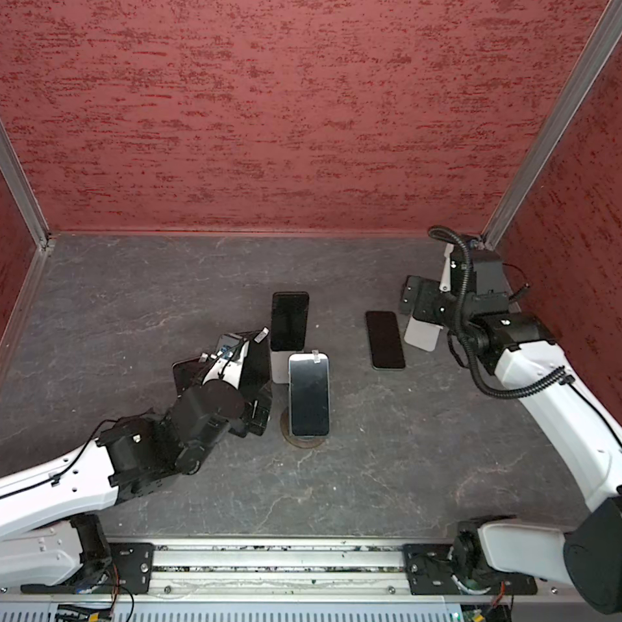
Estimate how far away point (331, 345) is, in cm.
102.4
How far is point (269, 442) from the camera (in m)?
0.892
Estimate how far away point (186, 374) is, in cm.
69.9
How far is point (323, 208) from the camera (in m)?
1.193
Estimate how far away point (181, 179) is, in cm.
112.8
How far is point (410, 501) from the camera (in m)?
0.830
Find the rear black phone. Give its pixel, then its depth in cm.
(289, 318), 109.4 cm
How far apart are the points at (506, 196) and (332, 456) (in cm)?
77.3
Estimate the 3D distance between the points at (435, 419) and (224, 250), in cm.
62.3
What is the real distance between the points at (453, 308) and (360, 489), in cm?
38.8
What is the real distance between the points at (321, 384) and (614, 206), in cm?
63.3
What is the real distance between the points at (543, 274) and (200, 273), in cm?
79.3
